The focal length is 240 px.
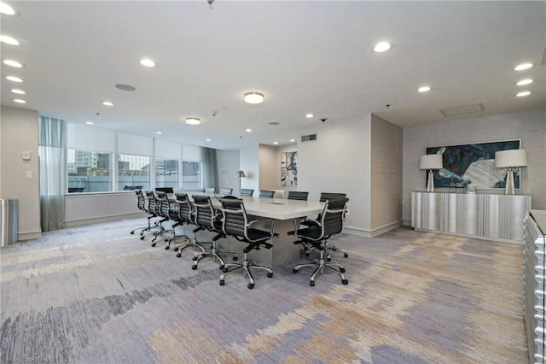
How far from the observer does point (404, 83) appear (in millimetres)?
3404

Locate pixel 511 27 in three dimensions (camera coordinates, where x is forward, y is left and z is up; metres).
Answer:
(2.17, -2.17, 1.40)

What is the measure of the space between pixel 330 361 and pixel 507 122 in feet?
20.2

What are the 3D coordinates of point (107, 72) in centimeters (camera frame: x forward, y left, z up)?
(309, 215, 143)

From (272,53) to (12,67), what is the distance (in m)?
3.29

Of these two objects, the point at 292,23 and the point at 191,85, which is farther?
the point at 191,85

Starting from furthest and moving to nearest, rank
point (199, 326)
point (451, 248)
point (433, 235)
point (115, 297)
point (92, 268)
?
point (433, 235), point (451, 248), point (92, 268), point (115, 297), point (199, 326)

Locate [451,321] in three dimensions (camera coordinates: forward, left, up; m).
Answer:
(2.09, -1.57, -1.23)

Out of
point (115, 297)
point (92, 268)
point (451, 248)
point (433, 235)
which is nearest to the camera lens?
point (115, 297)

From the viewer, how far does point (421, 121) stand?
5.64 meters

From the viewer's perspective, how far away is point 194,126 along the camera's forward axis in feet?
21.1

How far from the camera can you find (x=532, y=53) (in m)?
2.61

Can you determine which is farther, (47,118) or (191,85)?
(47,118)

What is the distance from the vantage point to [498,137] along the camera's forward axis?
5.10 meters

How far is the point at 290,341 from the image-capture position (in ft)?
6.02

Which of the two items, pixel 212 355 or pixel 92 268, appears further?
pixel 92 268

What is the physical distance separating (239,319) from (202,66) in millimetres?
2816

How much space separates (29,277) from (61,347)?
1926 mm

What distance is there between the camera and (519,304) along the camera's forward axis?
2.37 meters

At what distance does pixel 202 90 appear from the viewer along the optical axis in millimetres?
3717

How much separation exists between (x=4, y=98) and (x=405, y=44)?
631cm

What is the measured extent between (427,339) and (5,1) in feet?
13.8

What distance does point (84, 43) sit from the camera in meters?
2.43
